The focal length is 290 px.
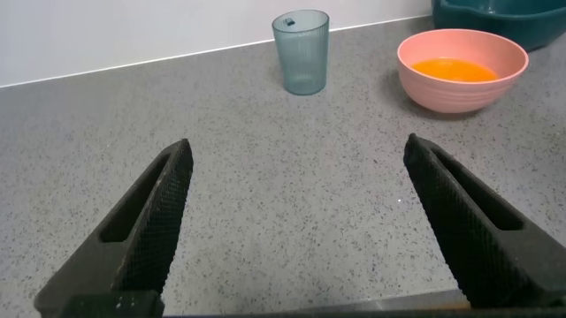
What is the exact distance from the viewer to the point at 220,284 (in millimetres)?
269

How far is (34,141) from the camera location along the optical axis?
0.48 meters

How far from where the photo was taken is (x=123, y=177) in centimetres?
39.2

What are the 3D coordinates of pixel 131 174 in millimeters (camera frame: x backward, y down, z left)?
(-394, 23, 203)

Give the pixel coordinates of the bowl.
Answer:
[462,81]

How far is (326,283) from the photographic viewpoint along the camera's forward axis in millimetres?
257

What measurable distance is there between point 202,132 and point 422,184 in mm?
376

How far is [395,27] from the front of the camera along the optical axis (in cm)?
59.8

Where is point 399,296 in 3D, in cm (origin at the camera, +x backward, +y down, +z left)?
(-24.1, 11.8, -10.4)

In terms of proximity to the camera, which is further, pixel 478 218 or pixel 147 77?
pixel 147 77

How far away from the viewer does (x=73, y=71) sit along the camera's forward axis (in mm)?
660

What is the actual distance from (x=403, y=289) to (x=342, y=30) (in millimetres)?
547

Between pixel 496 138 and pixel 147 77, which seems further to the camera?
pixel 147 77

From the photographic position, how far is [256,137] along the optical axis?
41.2 centimetres

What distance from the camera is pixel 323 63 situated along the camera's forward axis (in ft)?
1.45

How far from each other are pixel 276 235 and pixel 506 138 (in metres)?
0.30

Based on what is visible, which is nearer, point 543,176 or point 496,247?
point 496,247

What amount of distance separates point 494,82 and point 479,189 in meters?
0.30
